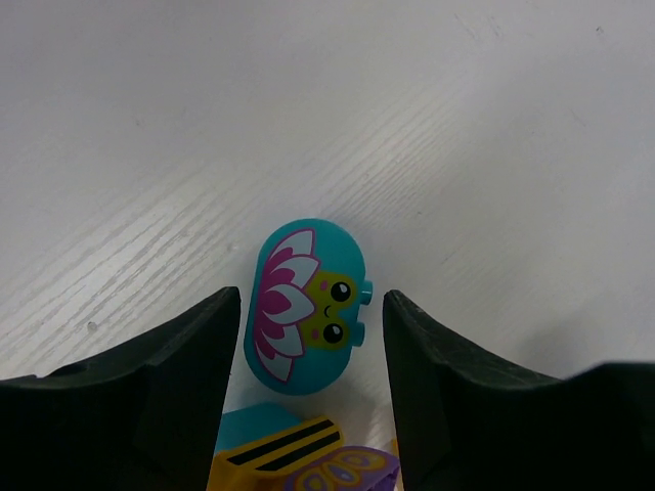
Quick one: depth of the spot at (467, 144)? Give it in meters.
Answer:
about 0.170 meters
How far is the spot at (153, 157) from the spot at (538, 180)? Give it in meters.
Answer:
about 0.163 meters
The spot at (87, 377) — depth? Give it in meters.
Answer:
about 0.068 meters
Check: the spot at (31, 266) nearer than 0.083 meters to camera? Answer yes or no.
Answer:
no
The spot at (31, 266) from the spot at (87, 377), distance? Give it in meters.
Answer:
about 0.118 meters
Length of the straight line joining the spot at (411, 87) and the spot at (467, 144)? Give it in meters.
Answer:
about 0.034 meters
